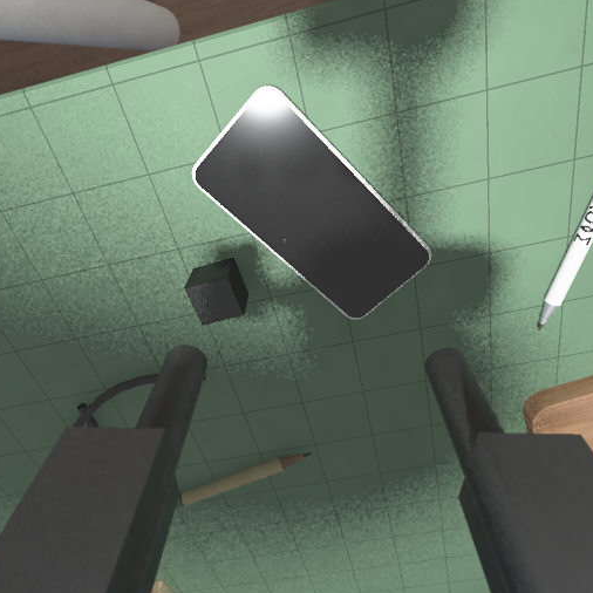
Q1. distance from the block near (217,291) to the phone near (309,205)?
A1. ~7.5 cm

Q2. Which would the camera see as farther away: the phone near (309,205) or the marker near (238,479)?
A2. The marker

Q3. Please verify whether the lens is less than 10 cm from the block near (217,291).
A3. No

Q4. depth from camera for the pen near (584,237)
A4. ~25.7 cm

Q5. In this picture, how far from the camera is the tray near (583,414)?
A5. ~33.6 cm

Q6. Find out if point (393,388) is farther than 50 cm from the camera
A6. No

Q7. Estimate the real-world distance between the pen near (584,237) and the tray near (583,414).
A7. ~16.0 cm

